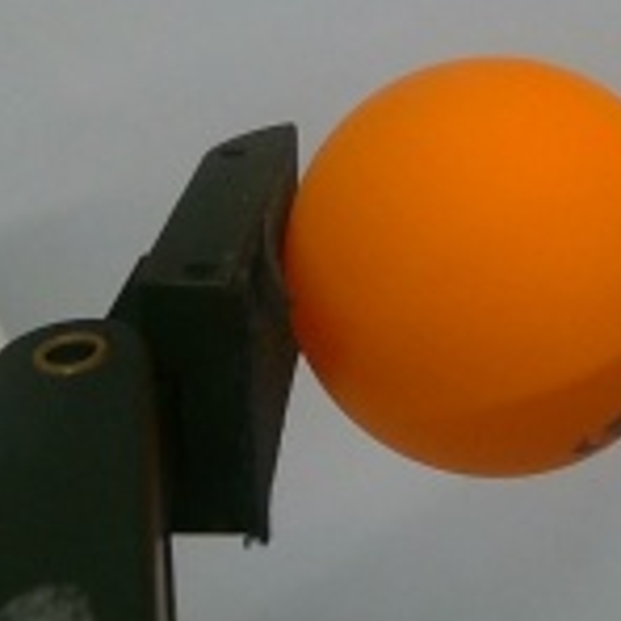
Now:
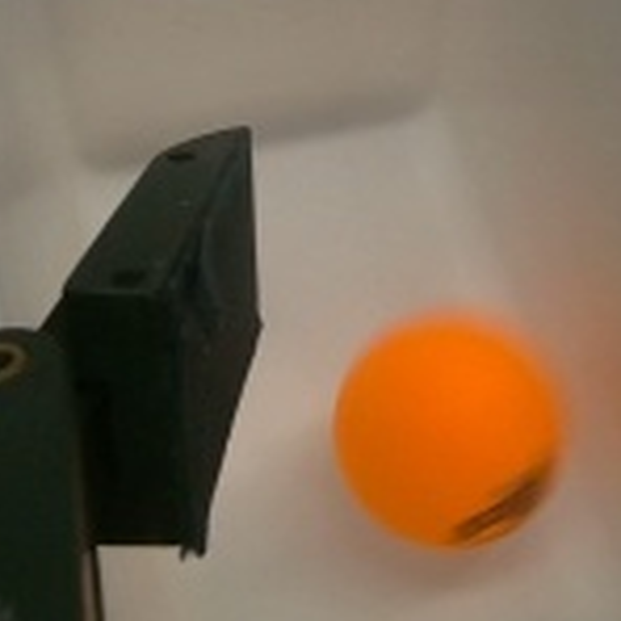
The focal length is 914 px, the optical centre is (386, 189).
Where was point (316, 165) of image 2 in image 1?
out of view
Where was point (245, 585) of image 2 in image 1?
out of view
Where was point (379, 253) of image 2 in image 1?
out of view
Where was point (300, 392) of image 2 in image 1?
out of view
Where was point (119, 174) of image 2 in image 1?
out of view
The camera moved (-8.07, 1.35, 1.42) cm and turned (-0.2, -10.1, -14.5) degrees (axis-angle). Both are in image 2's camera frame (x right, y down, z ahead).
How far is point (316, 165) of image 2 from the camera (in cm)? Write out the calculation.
Same point in image 1: out of view, so can't triangulate
Depth by eye ≈ 22.0 cm
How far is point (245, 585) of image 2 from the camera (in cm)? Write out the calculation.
Same point in image 1: out of view, so can't triangulate
Depth by eye ≈ 18.3 cm
